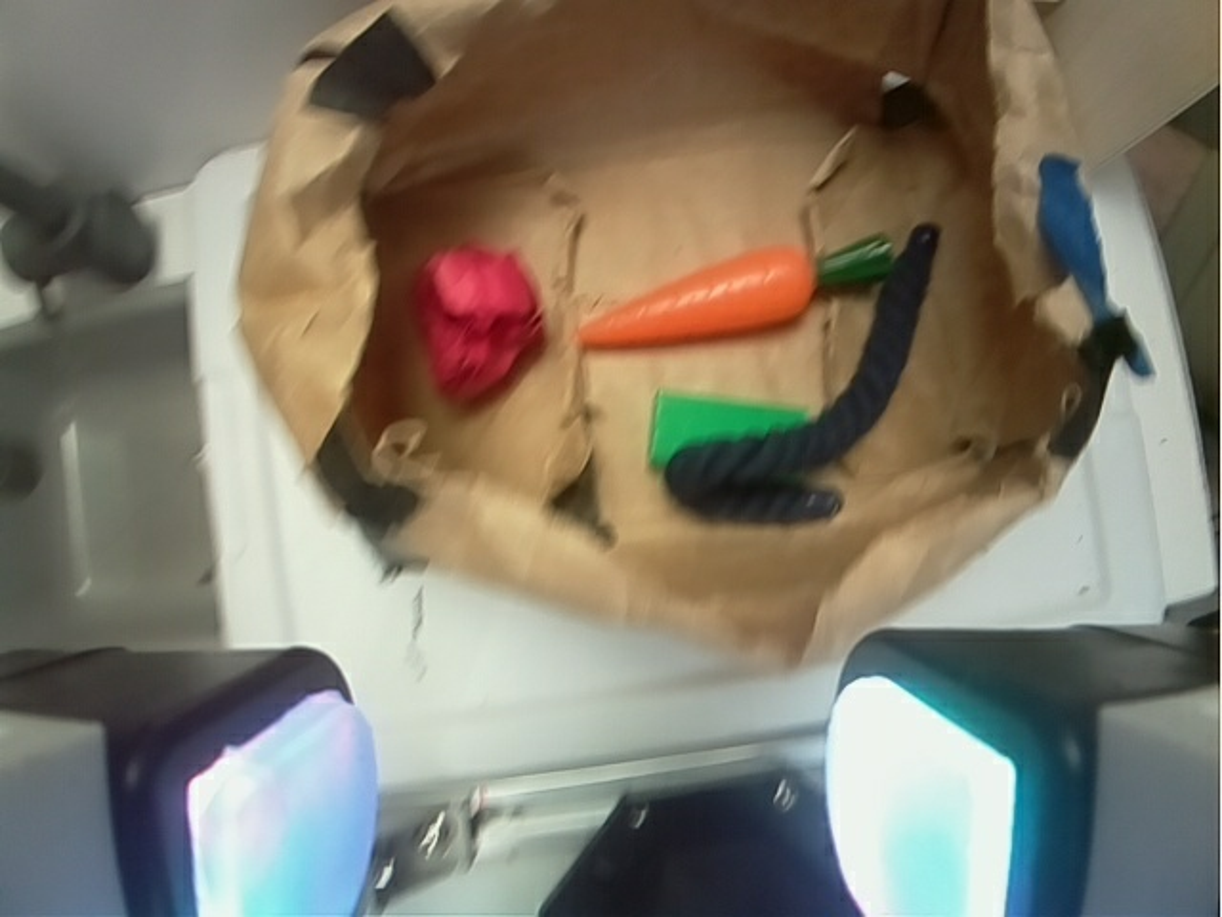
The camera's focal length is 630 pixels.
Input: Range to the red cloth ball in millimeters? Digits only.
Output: 222
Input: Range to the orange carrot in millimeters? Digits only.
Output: 249
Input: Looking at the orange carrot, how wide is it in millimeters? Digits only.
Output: 24
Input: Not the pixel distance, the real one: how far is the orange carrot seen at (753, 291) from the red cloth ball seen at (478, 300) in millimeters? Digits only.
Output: 109
